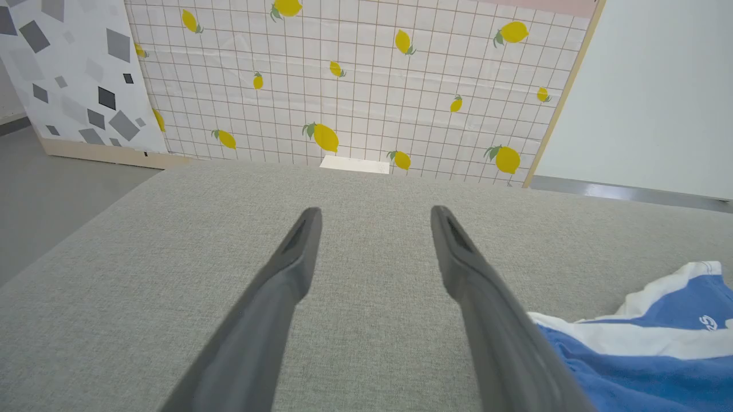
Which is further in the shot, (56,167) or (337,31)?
(56,167)

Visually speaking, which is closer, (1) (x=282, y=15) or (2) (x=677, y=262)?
(2) (x=677, y=262)

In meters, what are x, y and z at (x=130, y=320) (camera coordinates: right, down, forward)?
(-0.171, 0.091, 0.197)

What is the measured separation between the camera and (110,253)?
0.826 ft

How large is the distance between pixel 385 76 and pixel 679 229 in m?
0.69

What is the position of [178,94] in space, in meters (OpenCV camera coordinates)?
(-0.590, -0.323, 0.873)

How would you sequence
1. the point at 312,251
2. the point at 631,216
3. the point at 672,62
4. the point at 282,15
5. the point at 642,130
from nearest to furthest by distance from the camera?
the point at 312,251 → the point at 631,216 → the point at 282,15 → the point at 672,62 → the point at 642,130

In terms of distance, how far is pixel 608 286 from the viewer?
0.812 feet

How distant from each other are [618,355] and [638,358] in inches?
0.48

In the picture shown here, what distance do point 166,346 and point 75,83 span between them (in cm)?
117.5

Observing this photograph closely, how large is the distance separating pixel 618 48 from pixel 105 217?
1.24 m

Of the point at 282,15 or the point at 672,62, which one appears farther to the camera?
the point at 672,62

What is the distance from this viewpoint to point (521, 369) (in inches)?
2.05

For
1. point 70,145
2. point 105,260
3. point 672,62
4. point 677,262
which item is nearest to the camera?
point 105,260

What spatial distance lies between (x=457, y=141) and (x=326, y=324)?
0.79 m

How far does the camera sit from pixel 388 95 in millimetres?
819

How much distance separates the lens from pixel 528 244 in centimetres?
29.1

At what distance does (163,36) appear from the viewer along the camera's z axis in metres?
0.78

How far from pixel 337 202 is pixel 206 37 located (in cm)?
75.4

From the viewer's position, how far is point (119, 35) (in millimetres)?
784

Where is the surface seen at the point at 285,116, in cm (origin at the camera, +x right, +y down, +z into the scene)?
(-25.2, -25.3, 88.3)

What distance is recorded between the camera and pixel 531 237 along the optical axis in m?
0.30

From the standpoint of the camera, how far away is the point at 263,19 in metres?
0.74
